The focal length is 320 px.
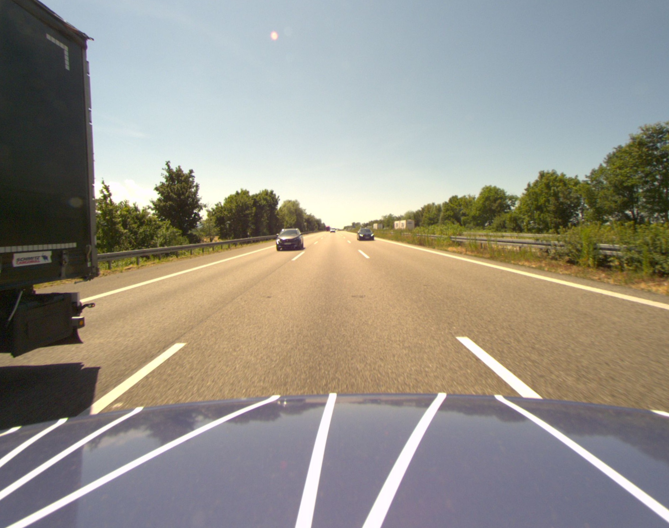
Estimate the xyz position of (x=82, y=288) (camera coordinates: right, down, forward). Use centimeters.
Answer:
(-298, 28, 383)

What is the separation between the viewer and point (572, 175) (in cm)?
4554

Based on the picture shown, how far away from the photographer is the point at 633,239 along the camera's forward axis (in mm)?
8604

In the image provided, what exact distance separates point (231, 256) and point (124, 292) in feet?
37.5

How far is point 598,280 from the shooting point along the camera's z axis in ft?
29.7

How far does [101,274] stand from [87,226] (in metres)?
0.68

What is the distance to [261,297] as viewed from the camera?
8.04 meters

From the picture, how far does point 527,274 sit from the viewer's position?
10292 millimetres

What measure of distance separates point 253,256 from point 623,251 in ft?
57.0

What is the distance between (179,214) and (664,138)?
148 feet

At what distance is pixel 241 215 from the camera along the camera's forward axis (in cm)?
4382

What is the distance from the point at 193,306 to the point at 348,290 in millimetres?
3729

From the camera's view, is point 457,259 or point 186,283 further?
point 457,259

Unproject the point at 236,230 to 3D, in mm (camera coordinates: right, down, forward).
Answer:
(-13719, -4786, 44424)

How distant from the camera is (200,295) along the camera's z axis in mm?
8495

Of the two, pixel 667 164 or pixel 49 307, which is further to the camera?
pixel 667 164

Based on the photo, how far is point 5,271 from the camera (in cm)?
294

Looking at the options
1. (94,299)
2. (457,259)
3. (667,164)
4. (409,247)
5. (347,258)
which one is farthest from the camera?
(667,164)

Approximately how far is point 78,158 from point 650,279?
37.4ft

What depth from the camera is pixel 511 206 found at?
65543 millimetres

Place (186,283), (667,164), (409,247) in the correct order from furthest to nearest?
(667,164) → (409,247) → (186,283)

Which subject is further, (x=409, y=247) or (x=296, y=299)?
(x=409, y=247)

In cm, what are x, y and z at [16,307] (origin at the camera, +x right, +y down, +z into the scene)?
(-314, 42, 321)
